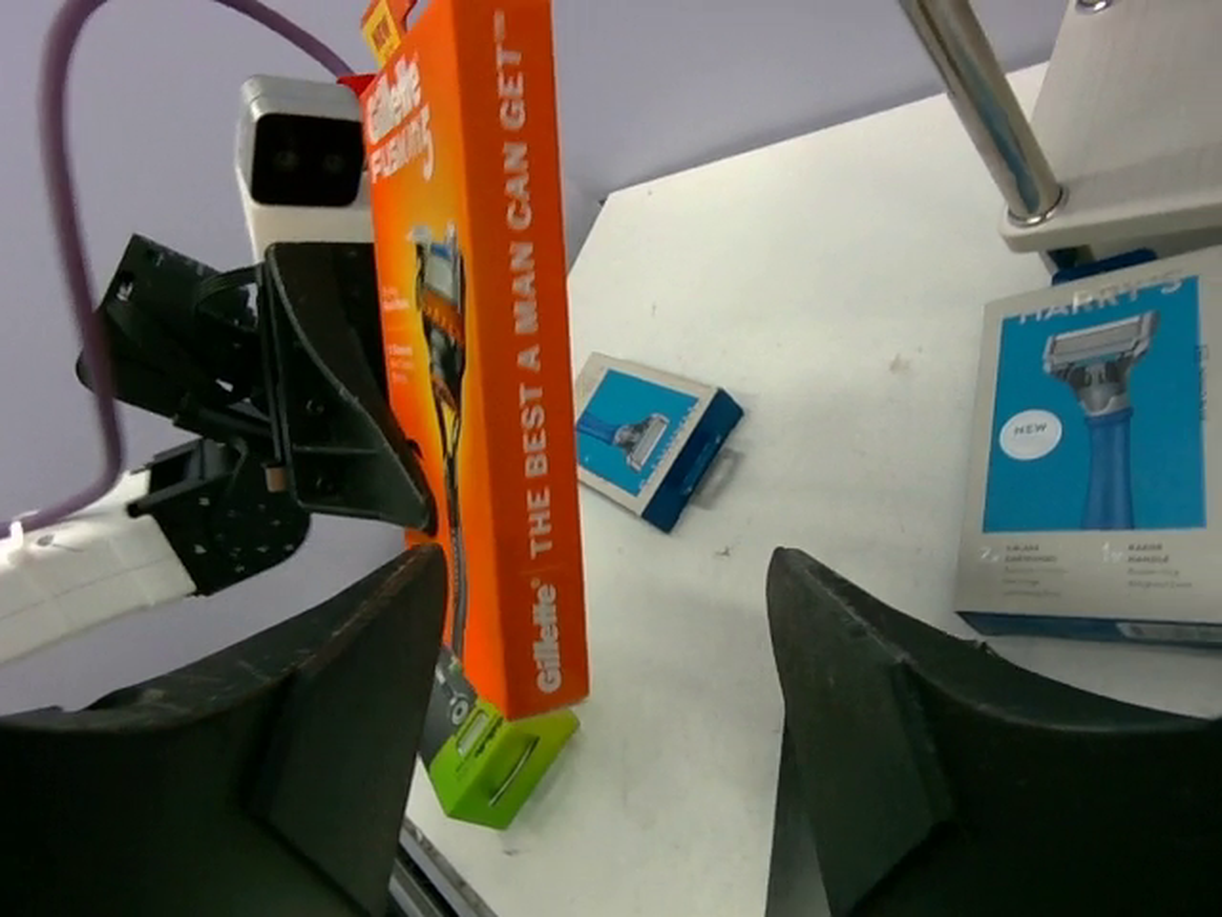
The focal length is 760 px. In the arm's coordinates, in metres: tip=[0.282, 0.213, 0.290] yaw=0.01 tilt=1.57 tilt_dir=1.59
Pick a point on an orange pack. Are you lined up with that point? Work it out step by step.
Orange pack: at (461, 100)
Going straight down, the gripper lands at: (1082, 826)
Error right in the image ≈ 0.013 m, ignoring height (the point only appears left of the landing spot because of the viewpoint)
Error up in the image ≈ 0.084 m
Image right, in the arm's axes = (cos(yaw), sin(yaw)) = (cos(0.01), sin(0.01)) = (1.000, 0.010)
Image up, in the arm's axes = (-sin(yaw), cos(yaw)) = (-0.010, 1.000)
Move = error right · image right + error up · image up = 0.013 · (1.000, 0.010) + 0.084 · (-0.010, 1.000) = (0.012, 0.084) m
New position = tip + move = (0.282, 0.213) + (0.012, 0.084) = (0.294, 0.297) m
Length of the move = √(0.012² + 0.084²) = 0.085 m
Lined up (within 0.02 m)? 0.085 ≥ 0.02, so no
